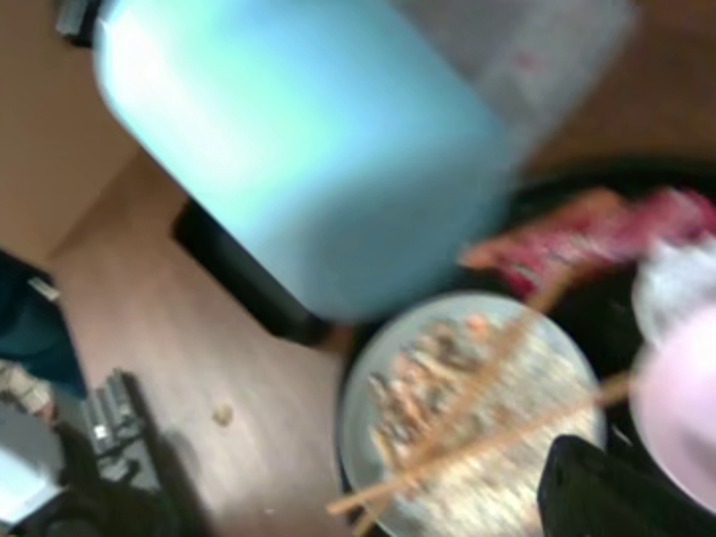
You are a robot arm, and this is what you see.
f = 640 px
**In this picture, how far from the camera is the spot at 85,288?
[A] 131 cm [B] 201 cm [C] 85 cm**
C

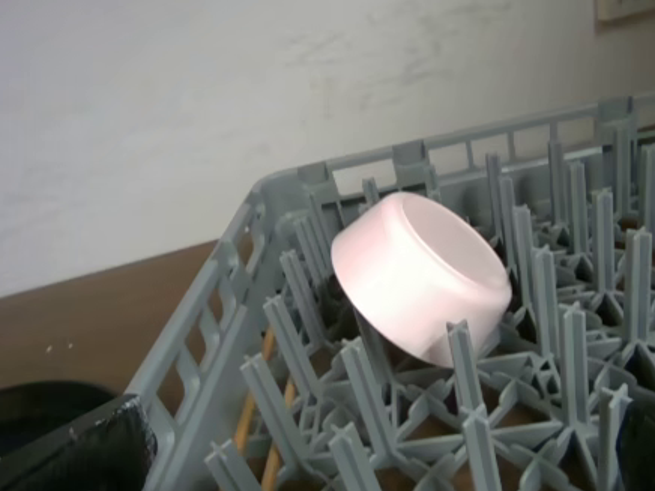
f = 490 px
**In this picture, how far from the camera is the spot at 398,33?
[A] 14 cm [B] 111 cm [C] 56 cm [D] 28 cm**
C

